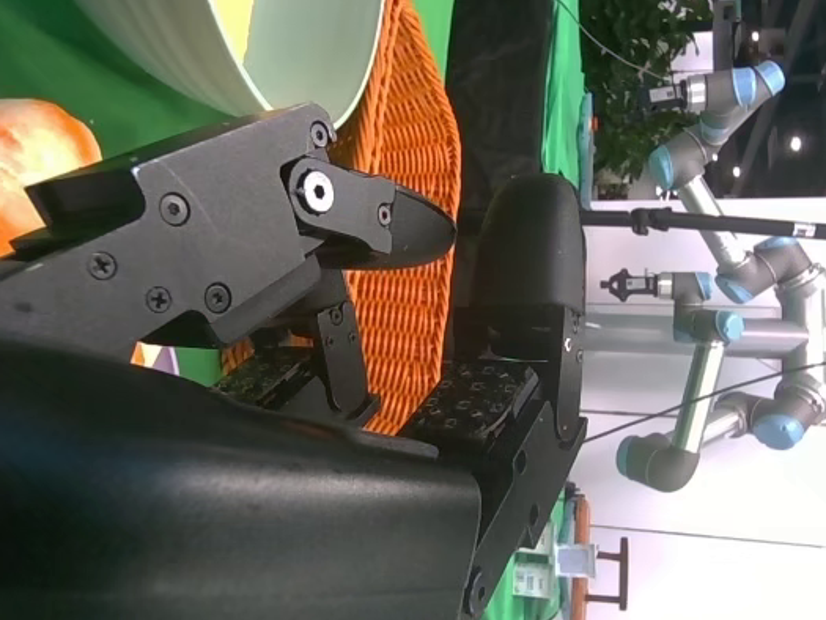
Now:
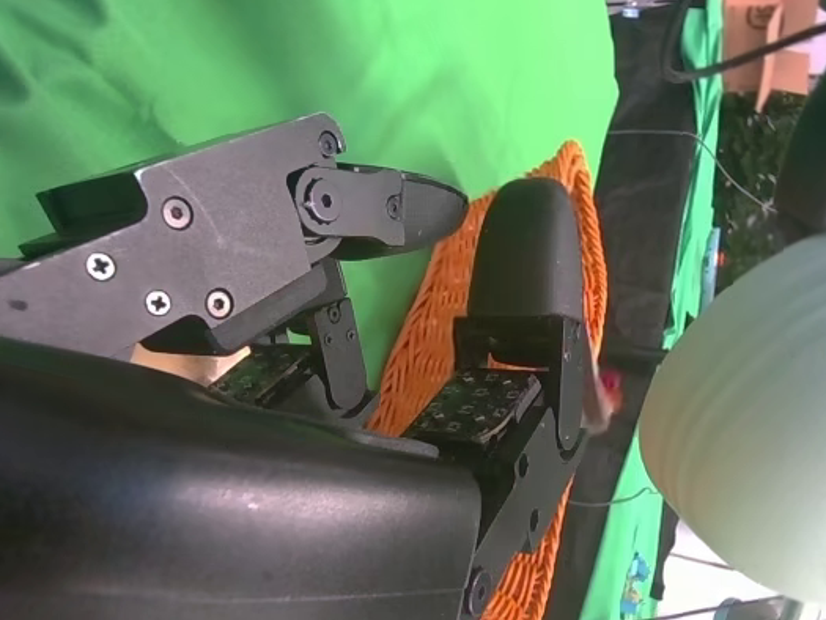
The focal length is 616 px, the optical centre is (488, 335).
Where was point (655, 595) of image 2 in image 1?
hidden
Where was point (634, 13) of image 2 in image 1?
out of view
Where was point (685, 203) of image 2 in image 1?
[547, 63]
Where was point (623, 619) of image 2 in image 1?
hidden
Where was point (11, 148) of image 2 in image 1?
out of view
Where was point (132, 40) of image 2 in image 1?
out of view
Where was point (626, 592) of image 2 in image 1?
hidden
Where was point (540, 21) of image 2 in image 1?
out of view
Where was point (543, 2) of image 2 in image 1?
out of view
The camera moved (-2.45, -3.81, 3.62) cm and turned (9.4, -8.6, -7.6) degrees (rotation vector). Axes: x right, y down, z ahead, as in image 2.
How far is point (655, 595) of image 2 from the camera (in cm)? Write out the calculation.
Same point in image 1: hidden, so can't triangulate
Depth ≈ 126.9 cm
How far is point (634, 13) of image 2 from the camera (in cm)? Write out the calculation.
Same point in image 1: out of view, so can't triangulate
Depth ≈ 120.3 cm
